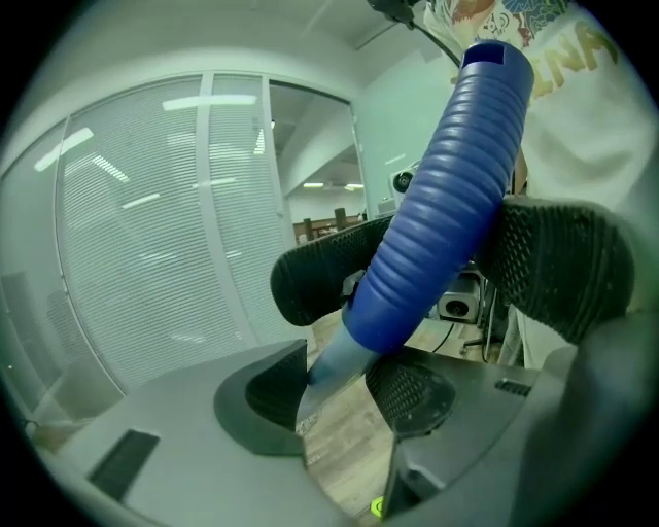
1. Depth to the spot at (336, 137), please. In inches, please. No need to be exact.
about 89 in
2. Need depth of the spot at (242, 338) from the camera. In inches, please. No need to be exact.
about 39 in
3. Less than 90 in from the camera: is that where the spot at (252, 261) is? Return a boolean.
true
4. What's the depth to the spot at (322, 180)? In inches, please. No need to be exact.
about 185 in
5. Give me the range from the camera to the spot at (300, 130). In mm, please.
about 2998 mm
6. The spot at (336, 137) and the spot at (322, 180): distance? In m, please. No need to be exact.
about 2.51 m
